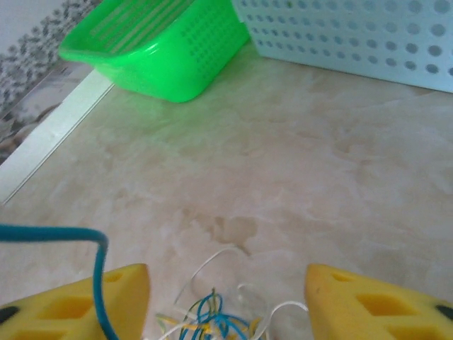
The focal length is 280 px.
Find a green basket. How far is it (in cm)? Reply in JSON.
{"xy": [164, 49], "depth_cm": 26.8}
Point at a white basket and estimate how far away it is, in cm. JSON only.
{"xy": [393, 40], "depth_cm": 20.4}
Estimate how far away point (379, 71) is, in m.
0.235
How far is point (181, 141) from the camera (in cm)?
31.3
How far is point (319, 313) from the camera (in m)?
0.082
